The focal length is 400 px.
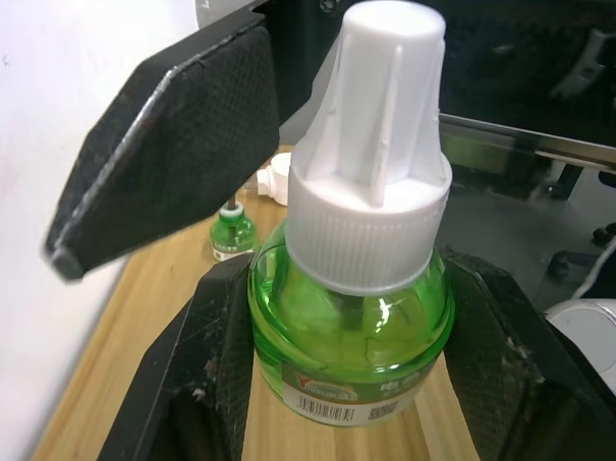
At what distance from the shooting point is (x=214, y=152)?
0.069 metres

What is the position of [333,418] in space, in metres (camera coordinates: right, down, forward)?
(0.005, 0.036, 0.077)

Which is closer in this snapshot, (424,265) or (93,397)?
(424,265)

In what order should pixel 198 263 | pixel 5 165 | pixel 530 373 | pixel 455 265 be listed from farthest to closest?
pixel 198 263 > pixel 5 165 > pixel 455 265 > pixel 530 373

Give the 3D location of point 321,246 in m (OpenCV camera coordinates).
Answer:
(0.002, 0.002, 0.063)

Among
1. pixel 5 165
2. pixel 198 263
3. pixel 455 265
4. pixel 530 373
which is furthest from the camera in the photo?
pixel 198 263

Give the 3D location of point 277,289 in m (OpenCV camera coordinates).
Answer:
(-0.006, 0.011, 0.073)

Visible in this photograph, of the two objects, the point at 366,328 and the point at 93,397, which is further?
the point at 93,397

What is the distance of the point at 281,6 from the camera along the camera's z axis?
0.256 ft

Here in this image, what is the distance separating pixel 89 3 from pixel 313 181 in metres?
0.340

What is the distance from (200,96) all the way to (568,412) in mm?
70

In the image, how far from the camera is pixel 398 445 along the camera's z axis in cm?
25.7

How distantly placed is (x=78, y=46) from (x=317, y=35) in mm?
283

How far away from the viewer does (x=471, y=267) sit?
0.255 feet

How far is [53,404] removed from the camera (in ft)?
0.923

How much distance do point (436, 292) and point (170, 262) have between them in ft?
1.123

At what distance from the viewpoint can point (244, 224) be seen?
1.229 feet

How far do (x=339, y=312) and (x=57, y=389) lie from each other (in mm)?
301

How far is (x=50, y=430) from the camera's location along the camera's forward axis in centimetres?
25.7

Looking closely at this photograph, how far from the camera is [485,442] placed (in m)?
0.068

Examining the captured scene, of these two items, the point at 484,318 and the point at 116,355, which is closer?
the point at 484,318

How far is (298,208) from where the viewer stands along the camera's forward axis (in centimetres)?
6.3

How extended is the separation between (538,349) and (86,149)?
0.073 m
